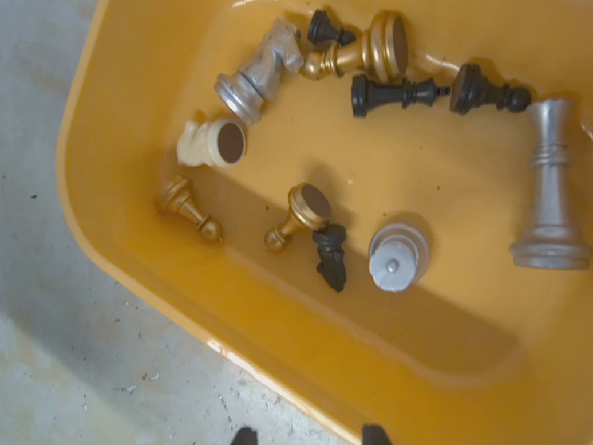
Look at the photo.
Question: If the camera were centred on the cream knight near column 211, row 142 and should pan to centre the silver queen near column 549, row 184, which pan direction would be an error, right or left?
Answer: left

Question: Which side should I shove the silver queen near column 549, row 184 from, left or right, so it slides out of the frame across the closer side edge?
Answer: left

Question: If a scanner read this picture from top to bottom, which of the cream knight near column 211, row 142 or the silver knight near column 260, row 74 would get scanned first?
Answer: the silver knight

